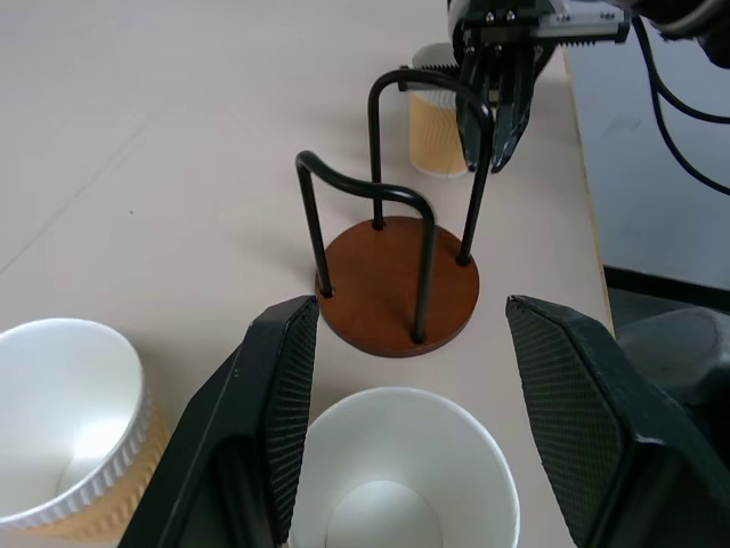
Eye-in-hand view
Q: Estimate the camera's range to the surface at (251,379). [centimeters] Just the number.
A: 7
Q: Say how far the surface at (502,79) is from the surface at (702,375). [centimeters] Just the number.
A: 32
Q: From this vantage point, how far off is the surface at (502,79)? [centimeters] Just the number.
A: 24
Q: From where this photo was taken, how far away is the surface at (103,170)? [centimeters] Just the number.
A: 36
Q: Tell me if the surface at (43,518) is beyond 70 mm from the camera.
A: Yes.
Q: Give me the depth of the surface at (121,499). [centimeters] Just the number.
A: 16
